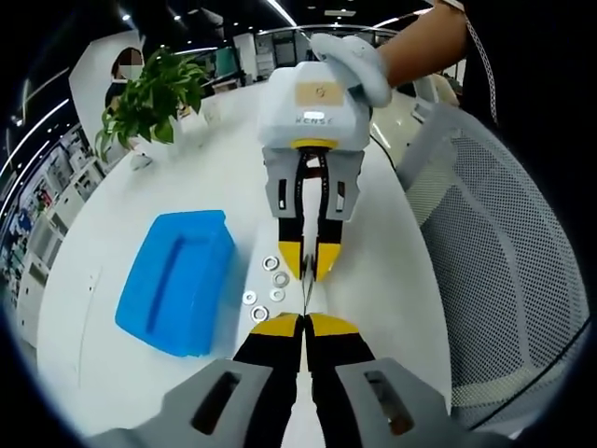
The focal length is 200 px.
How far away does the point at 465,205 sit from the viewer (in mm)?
208

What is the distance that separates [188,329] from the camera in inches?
5.25

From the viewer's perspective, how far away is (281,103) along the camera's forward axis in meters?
0.089

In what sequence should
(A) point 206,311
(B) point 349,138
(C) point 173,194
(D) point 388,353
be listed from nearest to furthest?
(B) point 349,138
(D) point 388,353
(A) point 206,311
(C) point 173,194

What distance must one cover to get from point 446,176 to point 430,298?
19.3cm

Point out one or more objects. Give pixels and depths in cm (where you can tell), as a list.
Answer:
- blue plastic container [177, 275]: 22.3 cm
- mesh office chair [493, 253]

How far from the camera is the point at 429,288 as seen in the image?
0.597ft

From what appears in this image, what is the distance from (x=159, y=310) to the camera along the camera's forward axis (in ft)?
0.620

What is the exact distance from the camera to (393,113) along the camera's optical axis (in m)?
2.510

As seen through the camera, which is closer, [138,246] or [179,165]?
[138,246]

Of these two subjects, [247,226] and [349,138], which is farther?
[247,226]

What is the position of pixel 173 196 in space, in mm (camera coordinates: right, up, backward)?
(-270, 59, -349)

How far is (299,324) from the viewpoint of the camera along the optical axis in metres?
0.105

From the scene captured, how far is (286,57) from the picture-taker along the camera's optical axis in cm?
439.6

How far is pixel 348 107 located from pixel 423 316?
205 mm

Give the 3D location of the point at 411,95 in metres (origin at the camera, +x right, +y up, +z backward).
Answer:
(2.561, 3.009, -3.334)

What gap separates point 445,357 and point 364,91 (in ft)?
0.803

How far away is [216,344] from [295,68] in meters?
0.248
